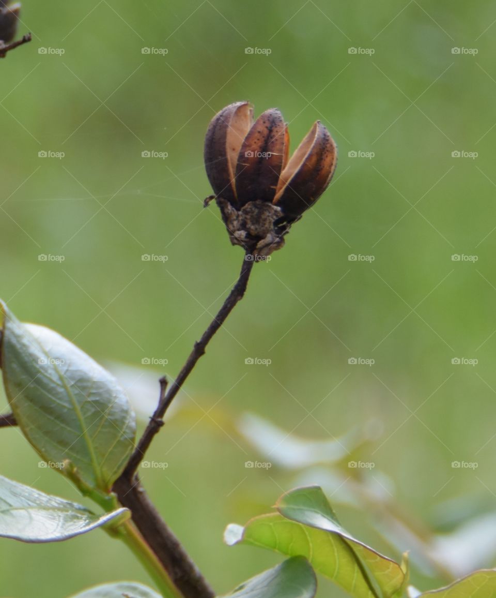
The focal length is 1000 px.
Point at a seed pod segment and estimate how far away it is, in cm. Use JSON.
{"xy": [226, 147], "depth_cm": 13.5}
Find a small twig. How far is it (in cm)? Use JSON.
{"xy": [187, 368], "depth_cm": 13.1}
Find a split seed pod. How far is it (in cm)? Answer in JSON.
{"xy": [264, 175], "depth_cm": 13.3}
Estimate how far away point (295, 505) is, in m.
0.13
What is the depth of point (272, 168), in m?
0.13
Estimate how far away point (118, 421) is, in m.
0.15
